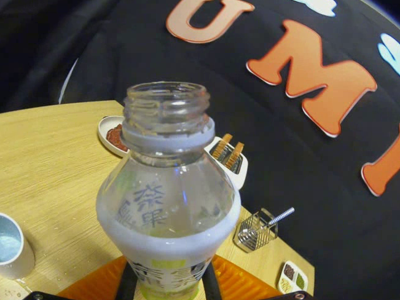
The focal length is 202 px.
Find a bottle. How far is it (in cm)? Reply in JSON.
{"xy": [167, 190], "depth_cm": 7.3}
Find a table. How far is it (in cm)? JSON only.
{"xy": [30, 153], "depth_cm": 38.9}
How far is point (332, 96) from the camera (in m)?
0.40
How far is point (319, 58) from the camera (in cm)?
37.2
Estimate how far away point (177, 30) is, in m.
0.57
